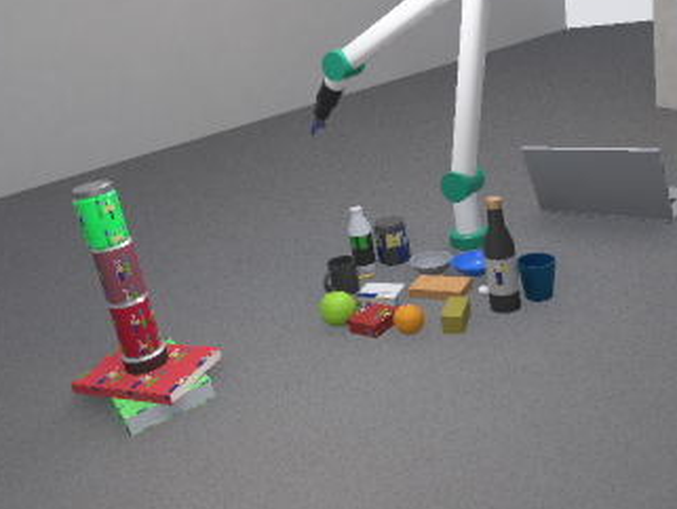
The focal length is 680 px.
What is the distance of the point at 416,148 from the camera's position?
9.233 feet

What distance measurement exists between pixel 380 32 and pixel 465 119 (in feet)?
0.94

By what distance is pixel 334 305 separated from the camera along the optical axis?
140.9cm

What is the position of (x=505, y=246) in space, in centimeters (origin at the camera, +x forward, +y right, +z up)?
(132.6, 31.9, 1.8)

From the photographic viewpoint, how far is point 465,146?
5.314ft

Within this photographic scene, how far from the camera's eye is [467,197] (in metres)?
1.67

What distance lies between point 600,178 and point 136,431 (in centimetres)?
120.4

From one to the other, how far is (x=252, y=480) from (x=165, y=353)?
0.36 m

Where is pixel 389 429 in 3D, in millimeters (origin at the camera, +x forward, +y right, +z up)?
(1089, 79, -274)

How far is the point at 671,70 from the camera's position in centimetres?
260.2

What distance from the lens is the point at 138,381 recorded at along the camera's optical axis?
4.121 ft

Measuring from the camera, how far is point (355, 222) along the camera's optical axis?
5.457 ft

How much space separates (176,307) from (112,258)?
1.711ft

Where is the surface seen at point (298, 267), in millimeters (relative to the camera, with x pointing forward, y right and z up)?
(1807, -107, -32)

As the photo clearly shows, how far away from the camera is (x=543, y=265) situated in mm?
1423

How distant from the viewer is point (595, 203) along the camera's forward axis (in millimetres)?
1740
